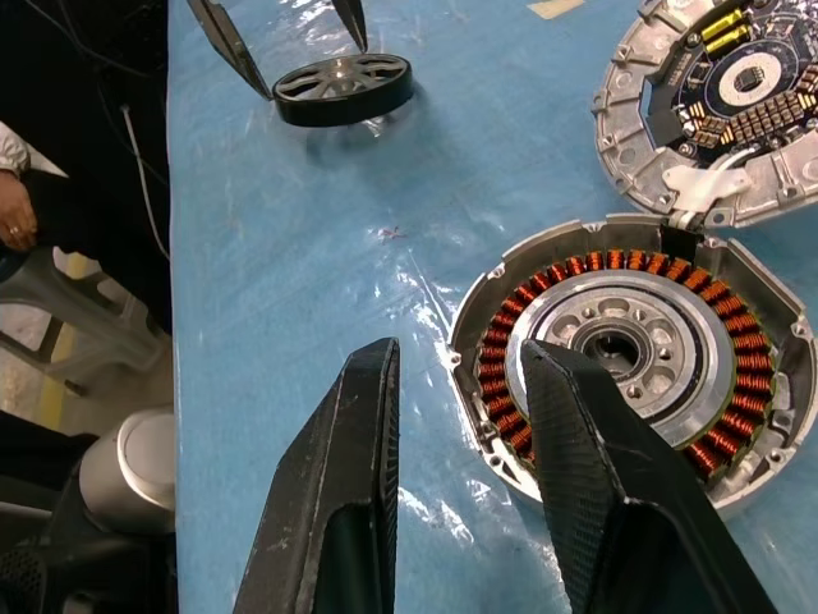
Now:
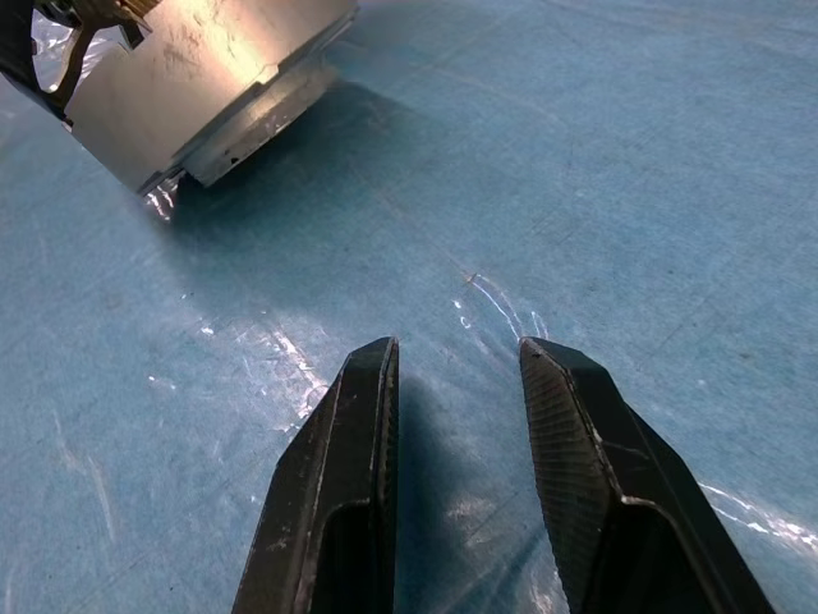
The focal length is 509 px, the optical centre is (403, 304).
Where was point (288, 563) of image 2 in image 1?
on the gripper
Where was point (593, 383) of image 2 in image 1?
on the gripper
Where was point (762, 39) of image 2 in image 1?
out of view
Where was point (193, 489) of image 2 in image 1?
out of view
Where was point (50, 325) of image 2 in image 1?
hidden
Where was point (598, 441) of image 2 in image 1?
on the gripper
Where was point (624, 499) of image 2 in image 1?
on the gripper
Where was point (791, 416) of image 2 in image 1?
out of view
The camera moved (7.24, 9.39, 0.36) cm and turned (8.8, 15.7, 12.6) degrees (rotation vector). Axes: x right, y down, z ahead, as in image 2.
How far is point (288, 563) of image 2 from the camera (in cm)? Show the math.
Same point in image 1: it moves with the camera, so can't triangulate
Depth by eye ~ 5.5 cm
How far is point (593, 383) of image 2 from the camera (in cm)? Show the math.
Same point in image 1: it moves with the camera, so can't triangulate
Depth by eye ~ 7.5 cm
